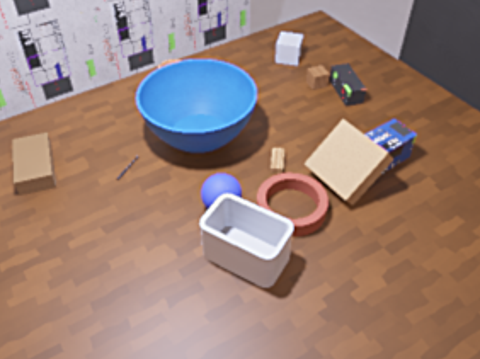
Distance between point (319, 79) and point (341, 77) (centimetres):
4
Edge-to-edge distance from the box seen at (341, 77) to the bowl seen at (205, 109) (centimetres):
18
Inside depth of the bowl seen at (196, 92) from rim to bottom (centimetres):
8
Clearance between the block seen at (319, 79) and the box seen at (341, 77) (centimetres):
1
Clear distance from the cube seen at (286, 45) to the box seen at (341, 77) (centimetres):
7
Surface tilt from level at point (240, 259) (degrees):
90
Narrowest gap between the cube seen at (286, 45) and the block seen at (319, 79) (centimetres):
5
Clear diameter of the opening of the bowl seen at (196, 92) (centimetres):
18
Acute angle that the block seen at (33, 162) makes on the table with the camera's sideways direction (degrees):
71
